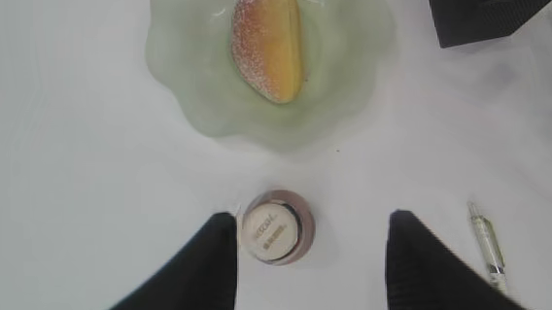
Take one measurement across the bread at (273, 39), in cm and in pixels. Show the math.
Real size: about 6.0 cm
Edge pixels: (232, 41), (300, 38)
Size in pixels = sqrt((300 - 232)^2 + (41 - 38)^2) = 68 px
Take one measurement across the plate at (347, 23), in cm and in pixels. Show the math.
Real size: about 21.1 cm
Edge pixels: (151, 7), (385, 50)
Size in pixels = sqrt((385 - 151)^2 + (50 - 7)^2) = 238 px
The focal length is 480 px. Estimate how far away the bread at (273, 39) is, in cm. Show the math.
Distance = focal length * real size / size in pixels = 480 * 6.0 / 68 = 42.4 cm
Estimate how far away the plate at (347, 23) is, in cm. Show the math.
Distance = focal length * real size / size in pixels = 480 * 21.1 / 238 = 42.6 cm
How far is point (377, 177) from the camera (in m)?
0.450
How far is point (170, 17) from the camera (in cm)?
43.5
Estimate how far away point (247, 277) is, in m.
0.433
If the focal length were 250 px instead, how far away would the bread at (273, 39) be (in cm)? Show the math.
Distance = focal length * real size / size in pixels = 250 * 6.0 / 68 = 22.1 cm
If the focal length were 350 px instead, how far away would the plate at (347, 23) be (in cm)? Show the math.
Distance = focal length * real size / size in pixels = 350 * 21.1 / 238 = 31.0 cm
